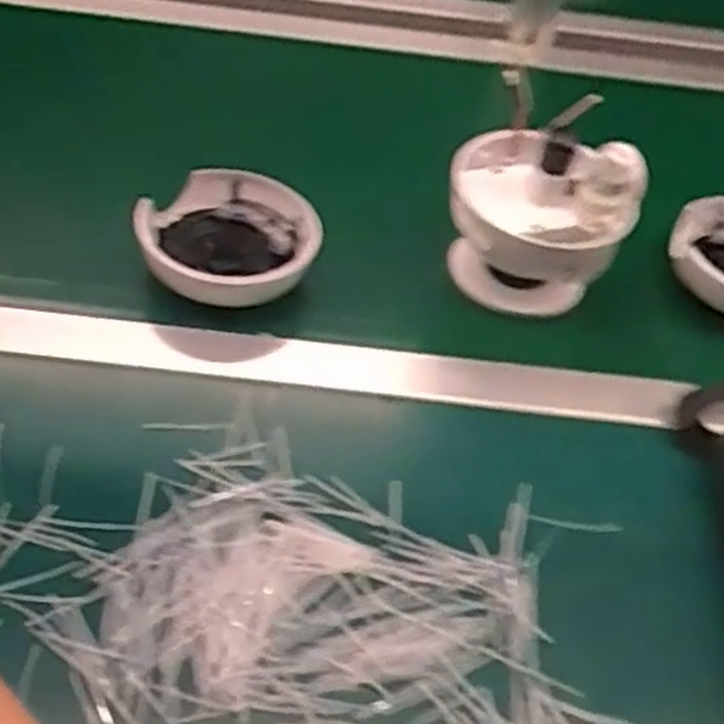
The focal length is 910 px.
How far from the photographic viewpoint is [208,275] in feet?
1.893

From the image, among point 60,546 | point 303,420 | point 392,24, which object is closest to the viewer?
point 60,546

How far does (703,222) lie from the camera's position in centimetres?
72.6

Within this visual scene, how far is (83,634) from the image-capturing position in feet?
1.426

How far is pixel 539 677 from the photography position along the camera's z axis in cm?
45.5

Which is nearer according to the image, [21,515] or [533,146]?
[21,515]

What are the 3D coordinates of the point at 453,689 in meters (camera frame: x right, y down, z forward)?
(0.045, 0.161, 0.441)

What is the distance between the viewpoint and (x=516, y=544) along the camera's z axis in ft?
1.679

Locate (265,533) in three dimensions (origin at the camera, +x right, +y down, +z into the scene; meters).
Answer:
(-0.052, 0.093, 0.485)

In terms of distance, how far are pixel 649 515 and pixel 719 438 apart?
8.2 centimetres

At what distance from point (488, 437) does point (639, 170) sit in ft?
0.697

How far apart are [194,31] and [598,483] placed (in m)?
0.592

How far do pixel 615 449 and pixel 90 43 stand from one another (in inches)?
25.26

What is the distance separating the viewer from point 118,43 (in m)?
0.899

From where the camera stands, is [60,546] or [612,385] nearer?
[60,546]

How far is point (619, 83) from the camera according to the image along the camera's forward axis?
92.8 cm

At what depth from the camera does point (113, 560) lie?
460 mm

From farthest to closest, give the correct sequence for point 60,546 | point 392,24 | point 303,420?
point 392,24, point 303,420, point 60,546

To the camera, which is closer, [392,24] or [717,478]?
[717,478]

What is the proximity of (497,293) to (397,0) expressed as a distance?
0.426 meters

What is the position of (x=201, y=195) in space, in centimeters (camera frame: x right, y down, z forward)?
(-11.5, -11.7, 65.3)

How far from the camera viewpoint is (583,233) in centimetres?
62.6

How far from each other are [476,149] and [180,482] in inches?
12.45
